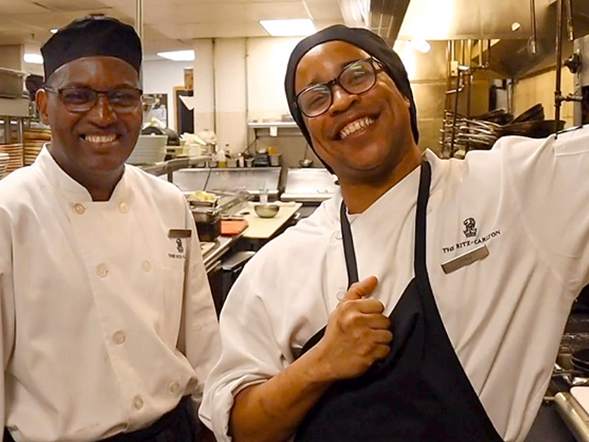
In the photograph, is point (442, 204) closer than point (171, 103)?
Yes

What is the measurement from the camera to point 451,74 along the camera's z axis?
17.4 feet

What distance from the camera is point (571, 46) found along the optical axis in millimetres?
2964

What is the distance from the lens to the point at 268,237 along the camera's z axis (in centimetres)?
470

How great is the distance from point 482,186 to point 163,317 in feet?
3.07

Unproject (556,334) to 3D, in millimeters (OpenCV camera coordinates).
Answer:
(437, 189, 1093)

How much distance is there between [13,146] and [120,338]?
69.2 inches

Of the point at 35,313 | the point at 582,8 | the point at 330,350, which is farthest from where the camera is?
the point at 582,8

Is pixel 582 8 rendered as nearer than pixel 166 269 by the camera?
No

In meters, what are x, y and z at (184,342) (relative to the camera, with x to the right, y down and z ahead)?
(-0.31, 0.34, 1.88)

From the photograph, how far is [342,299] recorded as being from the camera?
3.82 ft

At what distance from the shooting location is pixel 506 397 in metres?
1.08

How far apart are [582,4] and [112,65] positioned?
6.06 feet

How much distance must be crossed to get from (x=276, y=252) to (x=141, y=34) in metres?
2.08

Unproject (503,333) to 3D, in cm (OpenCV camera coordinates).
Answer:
(34, 19, 108)

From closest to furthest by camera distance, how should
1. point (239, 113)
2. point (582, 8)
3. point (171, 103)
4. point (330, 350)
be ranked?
1. point (330, 350)
2. point (582, 8)
3. point (239, 113)
4. point (171, 103)

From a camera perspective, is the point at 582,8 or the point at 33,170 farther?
the point at 582,8

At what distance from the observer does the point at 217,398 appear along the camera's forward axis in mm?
1219

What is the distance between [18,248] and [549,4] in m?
2.50

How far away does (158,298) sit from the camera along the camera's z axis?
5.69 ft

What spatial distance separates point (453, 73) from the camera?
5.38 m

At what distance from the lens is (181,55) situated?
10304 mm

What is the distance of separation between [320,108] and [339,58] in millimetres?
100
